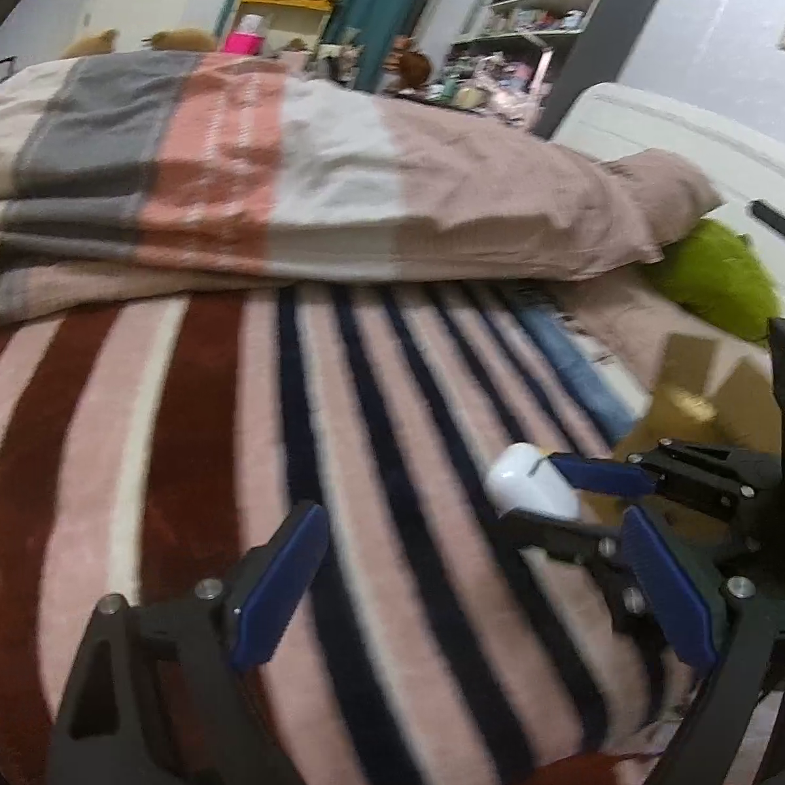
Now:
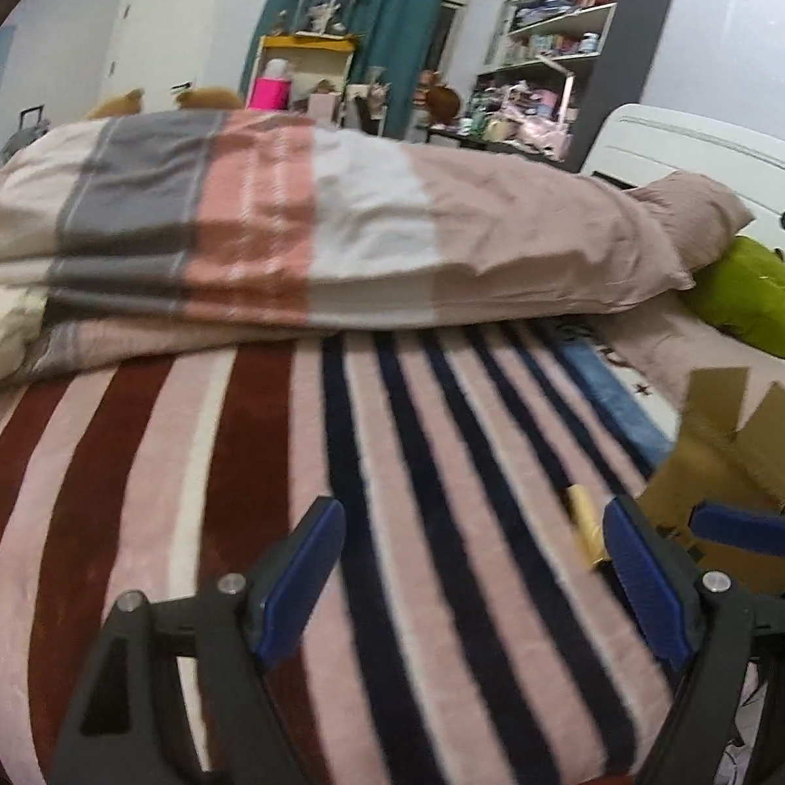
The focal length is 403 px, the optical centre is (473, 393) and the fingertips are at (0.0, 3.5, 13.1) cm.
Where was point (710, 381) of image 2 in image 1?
[686, 348]
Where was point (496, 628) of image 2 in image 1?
[462, 597]
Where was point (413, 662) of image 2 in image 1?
[375, 635]
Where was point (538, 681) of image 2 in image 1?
[509, 655]
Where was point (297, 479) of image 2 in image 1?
[246, 431]
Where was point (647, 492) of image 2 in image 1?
[616, 457]
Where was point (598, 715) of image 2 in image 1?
[574, 691]
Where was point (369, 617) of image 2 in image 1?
[326, 587]
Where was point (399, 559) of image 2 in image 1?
[355, 520]
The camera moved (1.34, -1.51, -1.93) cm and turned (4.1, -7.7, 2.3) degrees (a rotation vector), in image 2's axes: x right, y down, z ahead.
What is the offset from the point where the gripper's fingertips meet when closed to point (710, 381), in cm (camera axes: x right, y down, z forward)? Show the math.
Match in image 1: (686, 348)
Lens distortion: too large to triangulate
Depth ≈ 30.0 cm
Right of the camera ≈ 20.2 cm
Down from the camera ≈ -1.0 cm
From the fingertips = (right, down, depth) - fingertips = (20.2, -1.0, 30.0) - (0.0, 3.5, 13.1) = (20.2, -4.5, 16.9) cm
If I closed now, would that point be between the fingertips? no
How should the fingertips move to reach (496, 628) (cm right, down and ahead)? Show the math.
Match in image 1: (462, 597)
Lens distortion: too large to triangulate
Depth ≈ 25.2 cm
Right of the camera ≈ 1.6 cm
Down from the camera ≈ 16.8 cm
From the fingertips = (right, down, depth) - fingertips = (1.6, 16.8, 25.2) - (0.0, 3.5, 13.1) = (1.6, 13.3, 12.1) cm
If I closed now, would that point be between the fingertips? no
